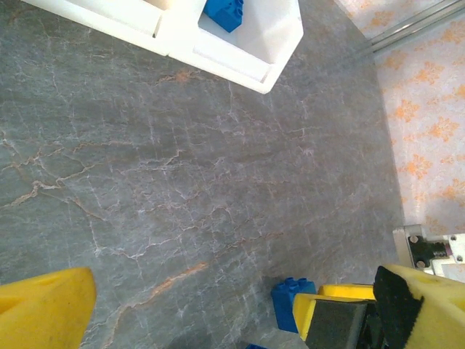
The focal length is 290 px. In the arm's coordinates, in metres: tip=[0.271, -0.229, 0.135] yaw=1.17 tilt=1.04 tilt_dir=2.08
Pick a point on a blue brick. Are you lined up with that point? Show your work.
Blue brick: pixel (285, 291)
Where the gripper would land, going straight down: (93, 273)
Gap right in the image ≈ 0.173 m
Gap up in the image ≈ -0.021 m
Image right, in the arm's axes = (cos(yaw), sin(yaw)) = (cos(1.17), sin(1.17)) = (0.390, 0.921)
Image up, in the arm's axes = (-sin(yaw), cos(yaw)) = (-0.921, 0.390)
Move = gap right · image right + gap up · image up = 0.173 · (0.390, 0.921) + (-0.021) · (-0.921, 0.390) = (0.087, 0.151) m
New position = tip + move = (0.271, -0.229) + (0.087, 0.151) = (0.358, -0.078) m
Distance to move = √(0.087² + 0.151²) = 0.174 m
Lined up (within 0.02 m)? 0.174 ≥ 0.02, so no
